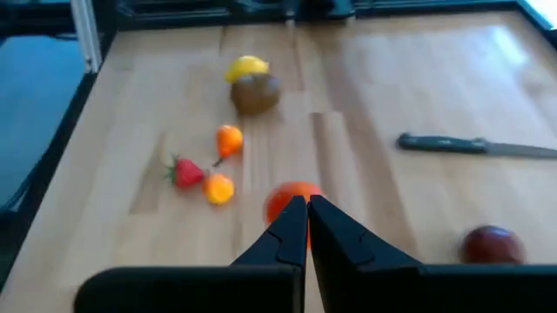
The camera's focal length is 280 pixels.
**Considering only the image's vertical axis, to reach the orange fruit at x=218, y=183, which way does the yellow fruit at x=248, y=64 need to move?**
down

**Considering the gripper fingers open to 2 centimetres, is the orange fruit at x=218, y=183 narrow enough to fit between them? Reply YES or NO.**
NO

